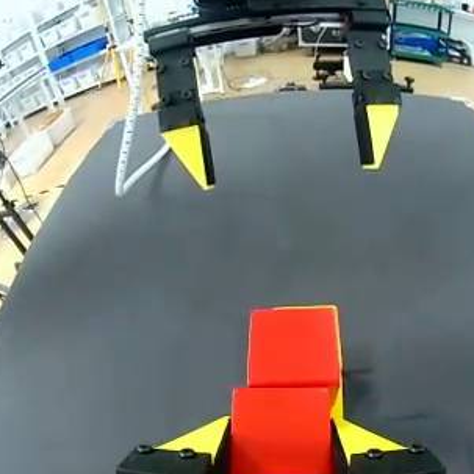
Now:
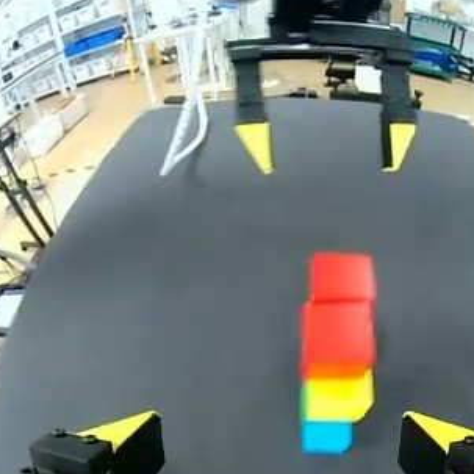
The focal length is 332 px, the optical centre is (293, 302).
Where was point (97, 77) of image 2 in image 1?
[84, 89]
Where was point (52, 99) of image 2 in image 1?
[40, 115]
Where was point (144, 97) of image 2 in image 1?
[126, 107]
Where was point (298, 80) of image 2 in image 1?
[286, 76]
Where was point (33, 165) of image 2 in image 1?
[20, 185]
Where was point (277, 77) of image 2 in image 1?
[265, 75]
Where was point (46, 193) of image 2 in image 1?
[36, 212]
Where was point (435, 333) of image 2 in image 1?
[436, 359]
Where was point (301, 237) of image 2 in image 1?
[273, 251]
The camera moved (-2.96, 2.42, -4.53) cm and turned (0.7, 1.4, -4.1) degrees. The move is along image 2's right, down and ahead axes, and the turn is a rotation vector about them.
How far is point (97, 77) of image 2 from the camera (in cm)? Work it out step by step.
In image 1: (84, 89)
Lens distortion: too large to triangulate
Estimated depth ≈ 308.9 cm
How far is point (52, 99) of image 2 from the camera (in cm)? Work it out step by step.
In image 1: (40, 115)
Lens distortion: too large to triangulate
Estimated depth ≈ 290.1 cm
